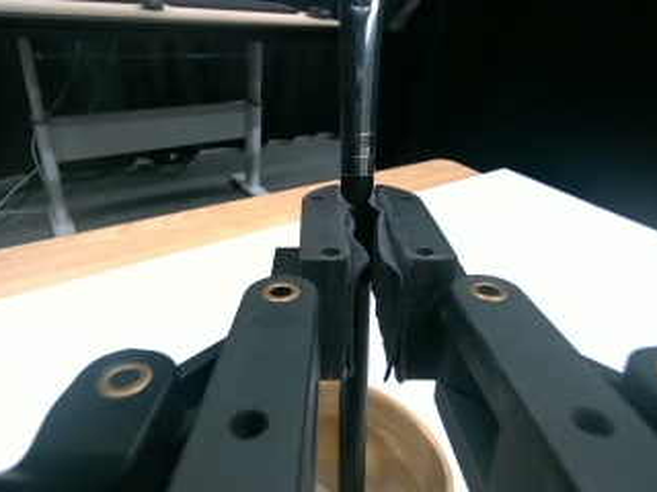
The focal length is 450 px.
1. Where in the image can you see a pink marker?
No pink marker in view, so I can't say.
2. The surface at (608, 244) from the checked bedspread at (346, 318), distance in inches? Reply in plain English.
I don't see a checked bedspread.
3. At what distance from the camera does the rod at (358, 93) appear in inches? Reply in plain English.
The scene depth at the rod at (358, 93) is 3.6 in.
